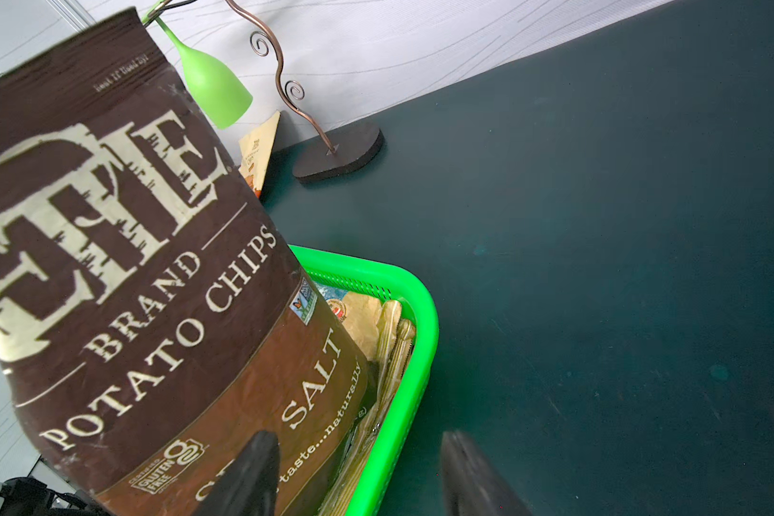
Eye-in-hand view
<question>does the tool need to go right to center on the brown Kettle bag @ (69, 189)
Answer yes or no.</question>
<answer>No</answer>
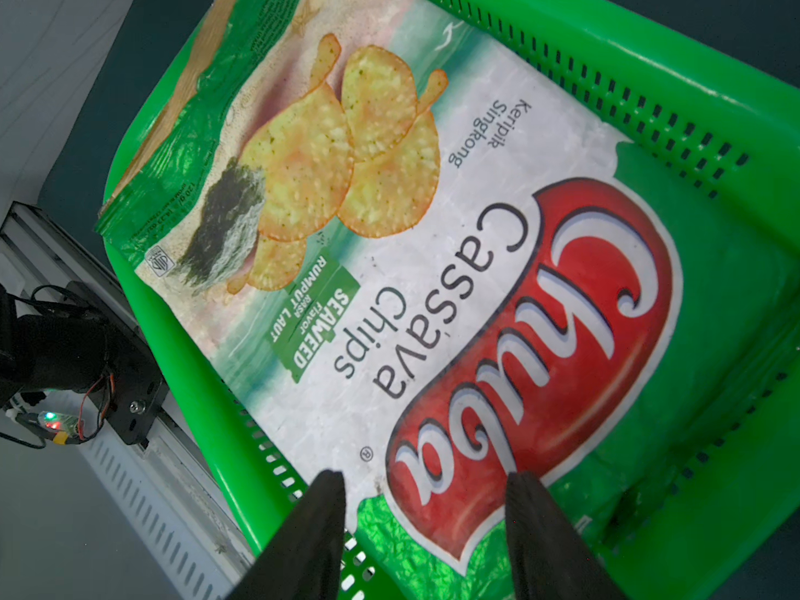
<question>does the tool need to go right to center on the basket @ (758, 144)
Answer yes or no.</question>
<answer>Yes</answer>
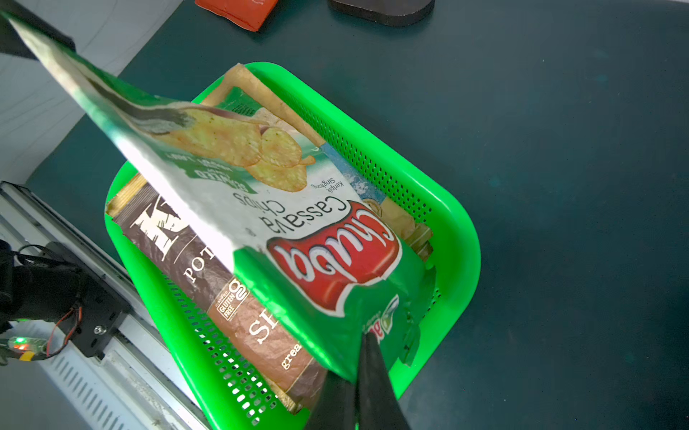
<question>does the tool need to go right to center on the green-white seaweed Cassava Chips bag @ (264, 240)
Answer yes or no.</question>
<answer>No</answer>
